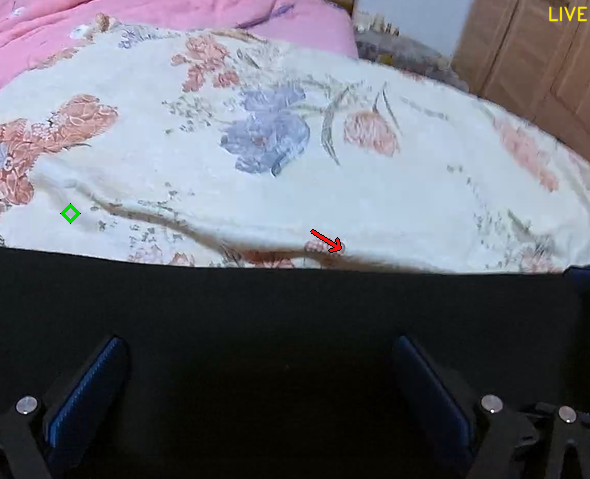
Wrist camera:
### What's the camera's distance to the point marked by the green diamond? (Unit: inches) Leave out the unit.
5.6

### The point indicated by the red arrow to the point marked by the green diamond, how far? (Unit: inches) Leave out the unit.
5.9

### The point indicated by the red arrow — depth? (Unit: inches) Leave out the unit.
6.6

